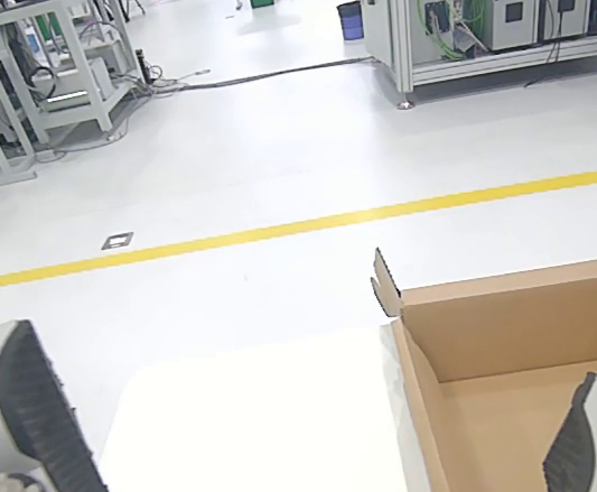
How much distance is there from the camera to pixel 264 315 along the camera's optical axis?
1719 mm

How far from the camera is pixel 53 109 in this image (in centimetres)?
380.0

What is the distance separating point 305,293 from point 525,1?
84.39 inches

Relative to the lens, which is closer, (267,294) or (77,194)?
(267,294)

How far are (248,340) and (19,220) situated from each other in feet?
5.80

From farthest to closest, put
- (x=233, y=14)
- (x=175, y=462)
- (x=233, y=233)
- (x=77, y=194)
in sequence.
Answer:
(x=233, y=14)
(x=77, y=194)
(x=233, y=233)
(x=175, y=462)

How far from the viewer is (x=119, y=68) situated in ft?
13.97

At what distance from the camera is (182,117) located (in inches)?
145.53

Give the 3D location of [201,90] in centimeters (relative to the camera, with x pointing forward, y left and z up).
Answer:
(416.0, 70.7, 111.5)

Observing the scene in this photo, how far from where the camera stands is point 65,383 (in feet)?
5.23

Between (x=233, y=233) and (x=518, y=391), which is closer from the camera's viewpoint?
(x=518, y=391)

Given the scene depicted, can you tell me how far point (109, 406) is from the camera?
4.849 feet

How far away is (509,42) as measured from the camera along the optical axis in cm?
302.3

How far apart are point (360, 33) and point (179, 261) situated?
3.15 m

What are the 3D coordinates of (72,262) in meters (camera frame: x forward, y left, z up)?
(2.282, 0.953, -0.069)

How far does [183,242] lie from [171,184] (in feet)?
2.12

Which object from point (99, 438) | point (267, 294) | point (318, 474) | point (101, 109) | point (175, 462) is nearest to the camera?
point (318, 474)

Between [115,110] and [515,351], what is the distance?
4.18 meters

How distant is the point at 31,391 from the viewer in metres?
0.09

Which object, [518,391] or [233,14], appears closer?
[518,391]

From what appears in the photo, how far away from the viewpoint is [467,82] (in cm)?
321.8

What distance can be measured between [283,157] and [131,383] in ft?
7.91

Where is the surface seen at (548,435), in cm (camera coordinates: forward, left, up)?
(34.0, -16.9, -12.5)
